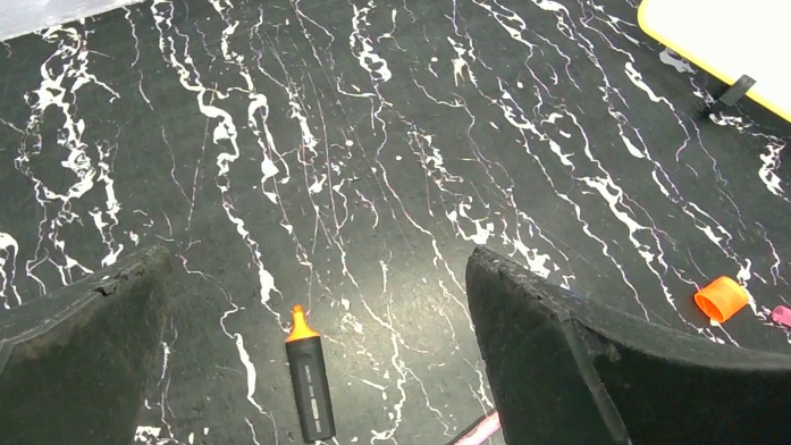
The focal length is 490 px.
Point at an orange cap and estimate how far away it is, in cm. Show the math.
Location: (721, 297)
Opposite edges: (704, 312), (738, 284)
Apparent span = sqrt((738 - 704)^2 + (312 - 284)^2) = 44 px
True span ≈ 3.5 cm
Distance = focal length * true span / apparent span = 490 * 3.5 / 44 = 39.0 cm
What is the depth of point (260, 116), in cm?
48.1
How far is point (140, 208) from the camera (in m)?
0.440
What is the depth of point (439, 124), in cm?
47.8
